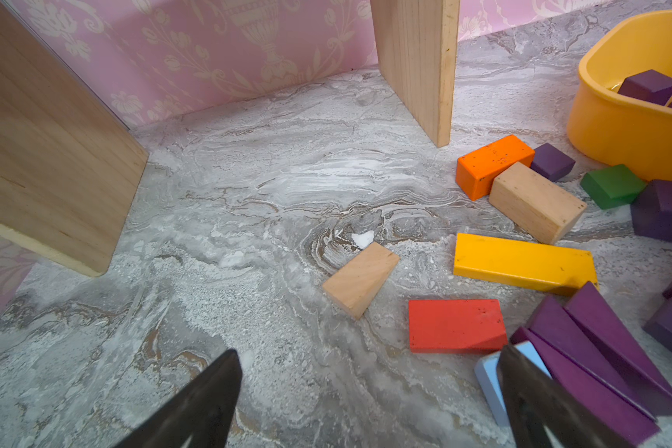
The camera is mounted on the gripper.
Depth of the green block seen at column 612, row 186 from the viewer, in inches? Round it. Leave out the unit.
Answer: 8
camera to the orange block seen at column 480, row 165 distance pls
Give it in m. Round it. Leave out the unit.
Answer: 0.23
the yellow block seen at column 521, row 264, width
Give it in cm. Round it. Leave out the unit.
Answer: 3
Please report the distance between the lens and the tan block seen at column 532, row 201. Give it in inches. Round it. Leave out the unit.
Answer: 8
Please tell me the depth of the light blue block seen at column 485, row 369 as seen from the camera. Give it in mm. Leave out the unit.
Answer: 142
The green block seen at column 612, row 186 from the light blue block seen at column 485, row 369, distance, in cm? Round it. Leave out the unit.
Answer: 18
